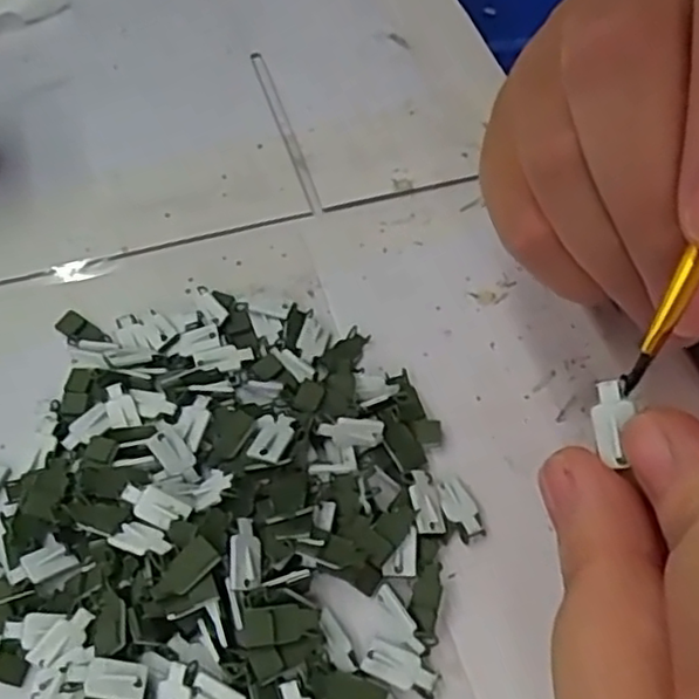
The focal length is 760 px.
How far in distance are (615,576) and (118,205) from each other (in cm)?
16.9

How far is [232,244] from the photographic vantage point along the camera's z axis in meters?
0.212

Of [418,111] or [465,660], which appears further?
[418,111]

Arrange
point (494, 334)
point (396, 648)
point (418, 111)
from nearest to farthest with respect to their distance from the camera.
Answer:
point (396, 648), point (494, 334), point (418, 111)

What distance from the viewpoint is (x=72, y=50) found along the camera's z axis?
10.34 inches

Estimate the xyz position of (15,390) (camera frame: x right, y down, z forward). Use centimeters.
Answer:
(-8.3, 1.0, 18.2)

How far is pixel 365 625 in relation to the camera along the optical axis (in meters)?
0.149

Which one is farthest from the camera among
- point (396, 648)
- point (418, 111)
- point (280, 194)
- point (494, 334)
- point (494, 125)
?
point (418, 111)

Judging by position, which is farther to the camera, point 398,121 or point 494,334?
point 398,121

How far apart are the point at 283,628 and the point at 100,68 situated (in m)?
0.202

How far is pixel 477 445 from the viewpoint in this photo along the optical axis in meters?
0.174

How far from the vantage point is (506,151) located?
161 millimetres

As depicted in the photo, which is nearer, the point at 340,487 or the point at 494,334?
the point at 340,487

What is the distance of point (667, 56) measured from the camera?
120mm

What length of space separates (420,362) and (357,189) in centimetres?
6.2

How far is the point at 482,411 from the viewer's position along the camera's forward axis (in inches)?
7.10

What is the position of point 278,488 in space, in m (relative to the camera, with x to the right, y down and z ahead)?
(-0.015, 0.029, 0.153)

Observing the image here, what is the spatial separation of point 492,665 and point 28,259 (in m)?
0.158

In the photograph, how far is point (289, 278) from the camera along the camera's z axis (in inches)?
8.05

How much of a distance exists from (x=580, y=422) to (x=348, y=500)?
0.193 feet

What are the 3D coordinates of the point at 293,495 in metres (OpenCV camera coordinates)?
(-0.012, 0.030, 0.152)

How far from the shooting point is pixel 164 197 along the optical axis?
8.64 inches

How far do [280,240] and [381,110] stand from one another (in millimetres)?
63
